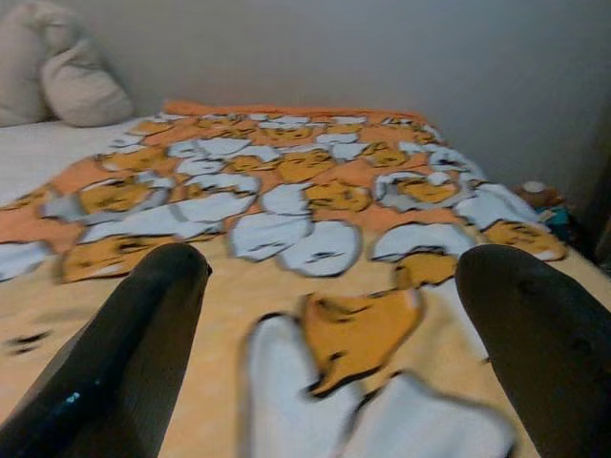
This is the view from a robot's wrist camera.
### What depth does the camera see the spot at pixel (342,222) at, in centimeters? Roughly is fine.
About 54 cm from the camera.

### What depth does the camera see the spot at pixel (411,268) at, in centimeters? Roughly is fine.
About 43 cm from the camera.

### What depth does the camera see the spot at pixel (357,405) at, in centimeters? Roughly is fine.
About 26 cm from the camera.

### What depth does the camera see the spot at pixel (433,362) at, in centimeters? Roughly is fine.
About 29 cm from the camera.

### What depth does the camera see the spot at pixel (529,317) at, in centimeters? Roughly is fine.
About 8 cm from the camera.

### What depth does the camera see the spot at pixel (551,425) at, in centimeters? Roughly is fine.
About 7 cm from the camera.

